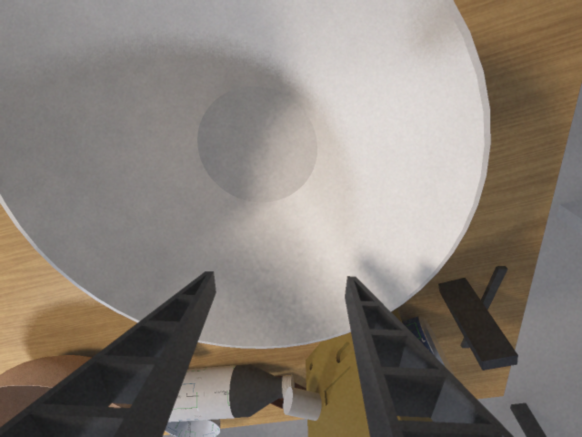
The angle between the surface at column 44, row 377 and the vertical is 5 degrees.
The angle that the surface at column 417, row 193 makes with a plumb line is 36 degrees.
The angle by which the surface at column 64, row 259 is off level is 65 degrees.
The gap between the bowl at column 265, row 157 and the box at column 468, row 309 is 5 inches.
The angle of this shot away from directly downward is 34 degrees.
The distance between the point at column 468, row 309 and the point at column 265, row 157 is 10 inches.
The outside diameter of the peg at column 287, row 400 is 1 inch.
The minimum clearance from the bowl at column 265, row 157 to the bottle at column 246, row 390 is 8 inches.
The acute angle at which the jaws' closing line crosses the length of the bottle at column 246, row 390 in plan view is 10 degrees.
